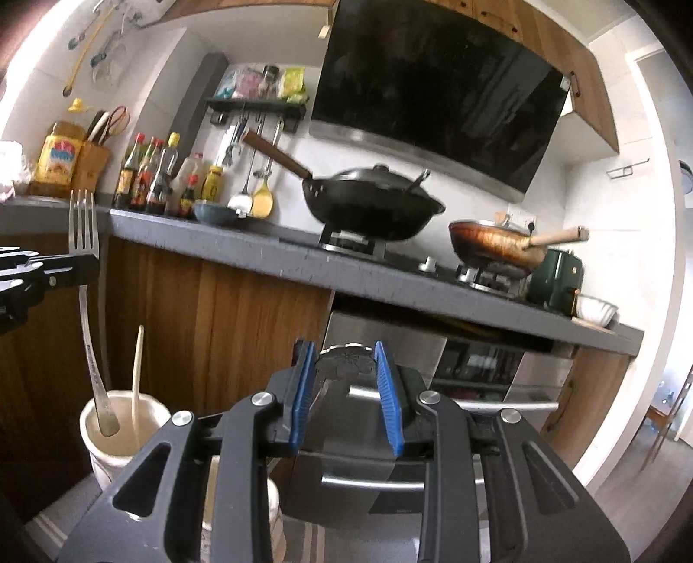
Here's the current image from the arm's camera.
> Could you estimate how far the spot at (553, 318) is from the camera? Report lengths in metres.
0.398 m
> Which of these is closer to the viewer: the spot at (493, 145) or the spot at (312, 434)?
the spot at (312, 434)
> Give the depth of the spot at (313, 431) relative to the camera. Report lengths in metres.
0.443 m
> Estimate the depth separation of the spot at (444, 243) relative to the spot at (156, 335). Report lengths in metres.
0.567 m
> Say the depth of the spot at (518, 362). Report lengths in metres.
0.439 m
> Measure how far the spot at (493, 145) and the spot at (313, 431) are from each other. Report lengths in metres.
1.055 m
